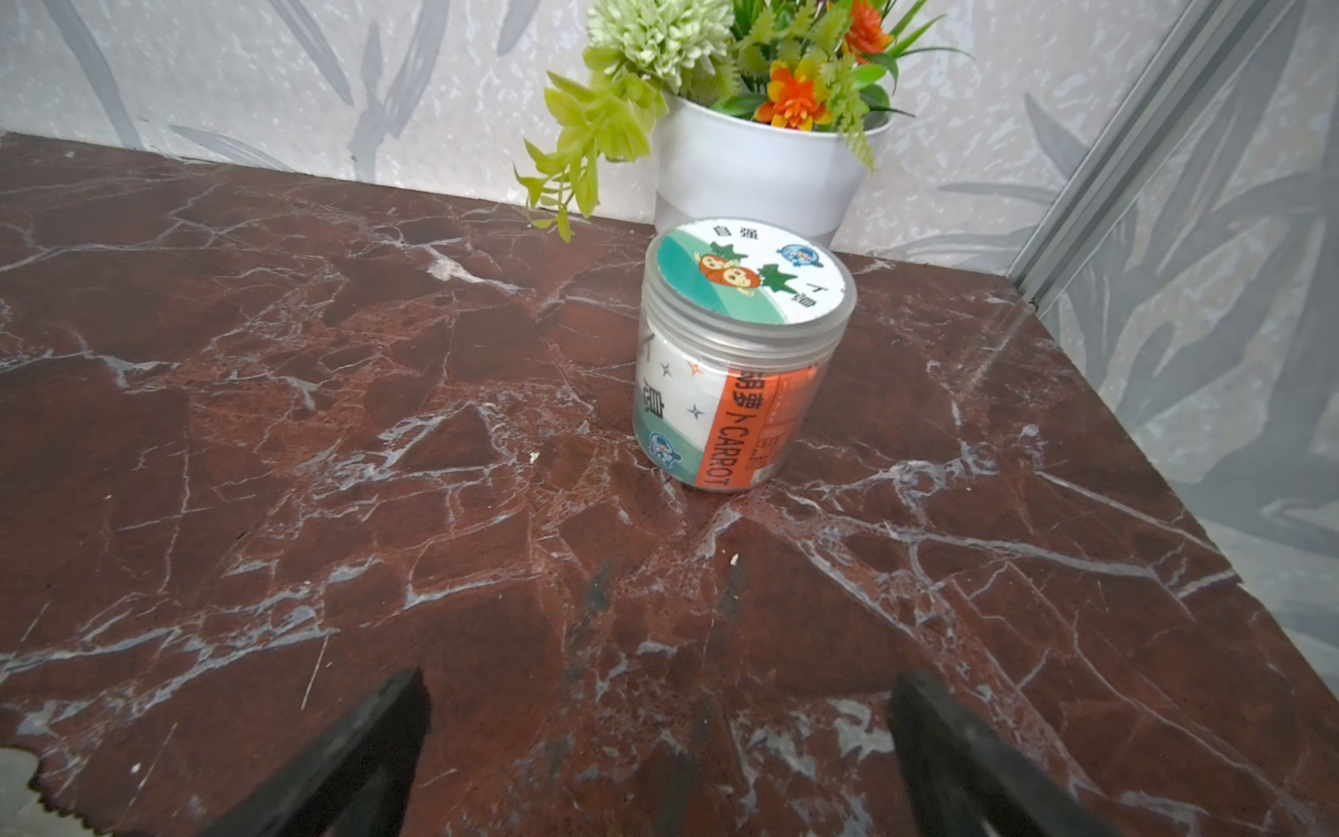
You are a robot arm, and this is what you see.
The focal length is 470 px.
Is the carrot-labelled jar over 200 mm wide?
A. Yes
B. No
B

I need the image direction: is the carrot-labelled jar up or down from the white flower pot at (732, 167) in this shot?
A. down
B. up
A

